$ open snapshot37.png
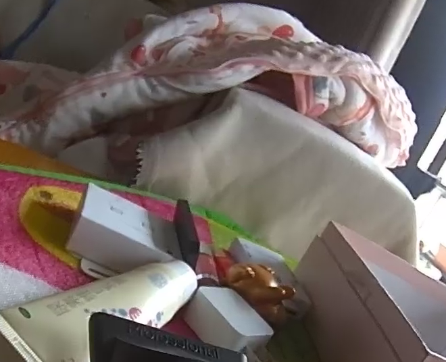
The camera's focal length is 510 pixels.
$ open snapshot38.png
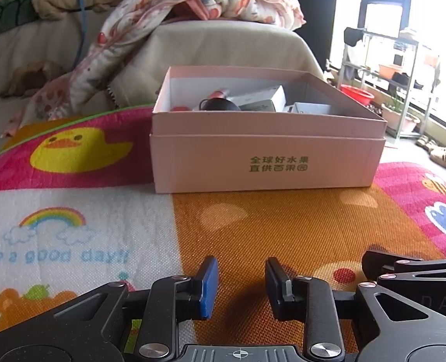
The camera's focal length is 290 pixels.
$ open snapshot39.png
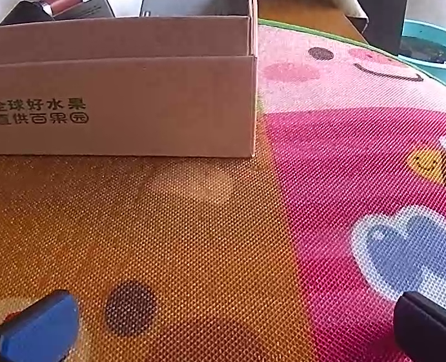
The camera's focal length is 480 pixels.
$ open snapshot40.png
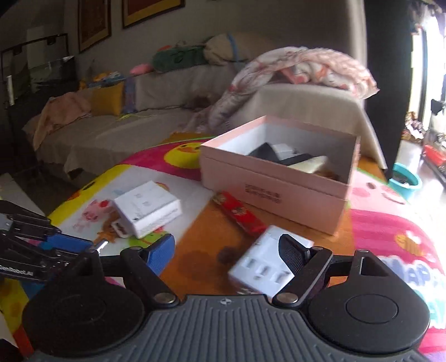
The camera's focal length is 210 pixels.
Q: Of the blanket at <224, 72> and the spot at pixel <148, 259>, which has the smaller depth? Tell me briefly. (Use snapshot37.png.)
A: The spot at pixel <148, 259>.
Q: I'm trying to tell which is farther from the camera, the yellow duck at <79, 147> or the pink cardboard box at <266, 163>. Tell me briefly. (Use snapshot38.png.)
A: The yellow duck is farther.
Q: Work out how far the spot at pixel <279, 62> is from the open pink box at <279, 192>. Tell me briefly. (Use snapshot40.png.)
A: Around 36.3 centimeters, point to point.
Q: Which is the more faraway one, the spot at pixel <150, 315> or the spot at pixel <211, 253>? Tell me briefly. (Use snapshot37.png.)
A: The spot at pixel <211, 253> is deeper.
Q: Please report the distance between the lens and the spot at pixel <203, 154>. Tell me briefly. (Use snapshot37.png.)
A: About 47.1 centimeters.
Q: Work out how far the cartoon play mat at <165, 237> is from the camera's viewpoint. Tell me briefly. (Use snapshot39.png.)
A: Somewhere near 18.1 centimeters.
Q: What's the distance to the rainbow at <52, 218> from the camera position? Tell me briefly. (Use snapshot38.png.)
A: Roughly 19.5 centimeters from the viewpoint.
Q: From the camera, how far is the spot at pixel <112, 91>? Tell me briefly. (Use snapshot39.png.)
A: It's about 20.0 centimeters away.
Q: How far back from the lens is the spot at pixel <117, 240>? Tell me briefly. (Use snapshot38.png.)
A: About 18.3 centimeters.
